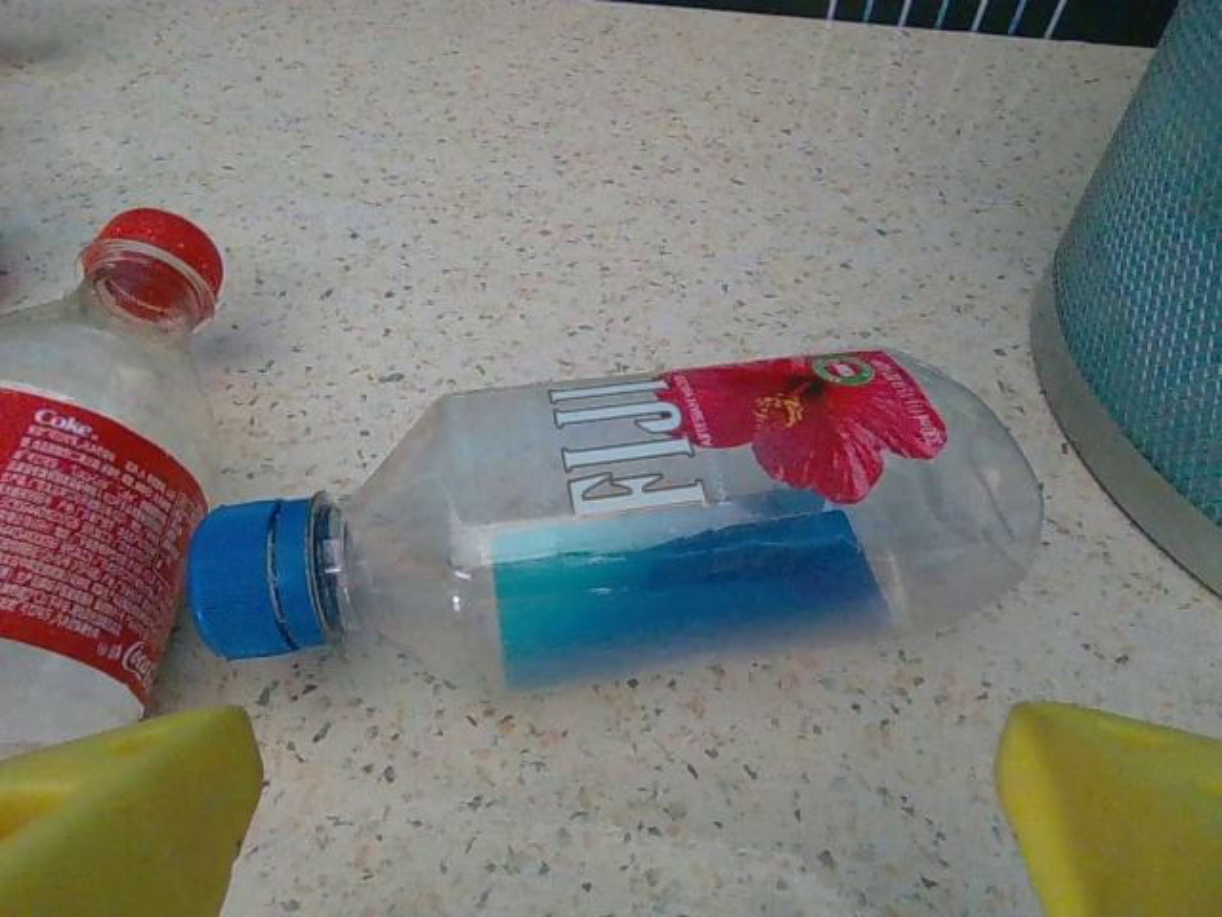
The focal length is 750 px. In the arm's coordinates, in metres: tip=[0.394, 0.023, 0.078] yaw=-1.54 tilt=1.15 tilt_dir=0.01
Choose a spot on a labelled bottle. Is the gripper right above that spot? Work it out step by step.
Labelled bottle: pixel (558, 533)
Spot straight below the gripper: (608, 863)
Offset right in the image ≈ -0.011 m
Offset up in the image ≈ 0.043 m
Image right, in the arm's axes = (cos(yaw), sin(yaw)) = (cos(-1.54), sin(-1.54)) = (0.031, -1.000)
Image up, in the arm's axes = (-sin(yaw), cos(yaw)) = (1.000, 0.031)
Move = offset right · image right + offset up · image up = -0.011 · (0.031, -1.000) + 0.043 · (1.000, 0.031) = (0.043, 0.012) m
Target = tip + move = (0.394, 0.023) + (0.043, 0.012) = (0.437, 0.035) m
Length of the move = √(0.043² + 0.012²) = 0.045 m
Lined up (within 0.02 m)? 0.045 ≥ 0.02, so no
